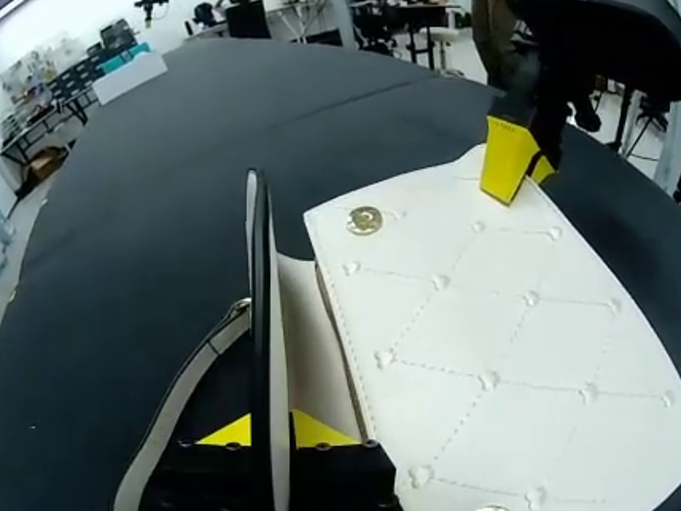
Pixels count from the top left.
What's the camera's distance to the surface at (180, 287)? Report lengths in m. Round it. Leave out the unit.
0.23
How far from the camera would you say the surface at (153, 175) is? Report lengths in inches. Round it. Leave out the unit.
15
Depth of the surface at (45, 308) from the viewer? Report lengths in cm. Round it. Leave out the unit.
24
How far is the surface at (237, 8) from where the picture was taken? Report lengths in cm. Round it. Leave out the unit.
334
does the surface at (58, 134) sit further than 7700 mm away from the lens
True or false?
false
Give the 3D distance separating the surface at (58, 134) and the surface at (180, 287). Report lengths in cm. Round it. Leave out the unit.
520
